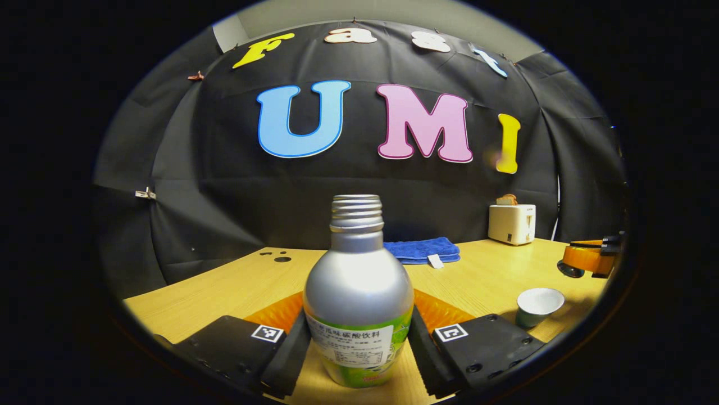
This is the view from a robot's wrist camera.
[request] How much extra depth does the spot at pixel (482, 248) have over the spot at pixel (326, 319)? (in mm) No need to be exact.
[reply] Measured from the camera, the spot at pixel (482, 248) sits behind the spot at pixel (326, 319) by 441 millimeters.
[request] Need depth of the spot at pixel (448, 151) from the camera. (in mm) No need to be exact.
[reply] The distance from the camera to the spot at pixel (448, 151) is 527 millimeters.
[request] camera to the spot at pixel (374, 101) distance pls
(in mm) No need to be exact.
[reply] Looking through the camera, the spot at pixel (374, 101) is about 486 millimeters away.
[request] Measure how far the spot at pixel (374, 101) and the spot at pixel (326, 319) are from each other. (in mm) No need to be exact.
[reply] A string stretched from the spot at pixel (374, 101) to the spot at pixel (326, 319) would measure 608 millimeters.
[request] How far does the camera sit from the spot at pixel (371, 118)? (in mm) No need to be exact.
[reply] The picture puts the spot at pixel (371, 118) at a depth of 497 millimeters.
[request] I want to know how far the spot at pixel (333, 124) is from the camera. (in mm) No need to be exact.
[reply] The range from the camera to the spot at pixel (333, 124) is 494 millimeters.
